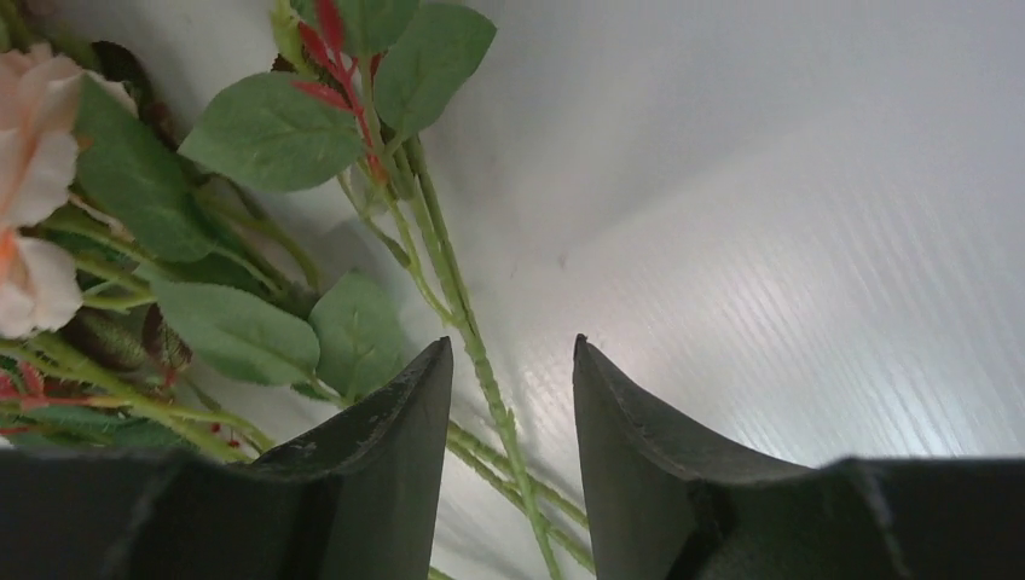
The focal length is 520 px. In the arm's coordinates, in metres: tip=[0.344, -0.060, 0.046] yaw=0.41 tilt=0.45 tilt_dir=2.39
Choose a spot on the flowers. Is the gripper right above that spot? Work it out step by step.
Flowers: pixel (229, 326)
Spot straight below the gripper: (531, 292)
Gap right in the image ≈ -0.092 m
Gap up in the image ≈ -0.003 m
Image right, in the arm's axes = (cos(yaw), sin(yaw)) = (cos(0.41), sin(0.41)) = (0.917, 0.399)
Image up, in the arm's axes = (-sin(yaw), cos(yaw)) = (-0.399, 0.917)
Move = gap right × image right + gap up × image up = -0.092 × (0.917, 0.399) + (-0.003) × (-0.399, 0.917) = (-0.083, -0.039) m
Goal = tip + move = (0.344, -0.060) + (-0.083, -0.039) = (0.261, -0.099) m
Distance to move = √((-0.083)² + (-0.039)²) = 0.092 m
Lined up (within 0.02 m)? 0.092 ≥ 0.02, so no
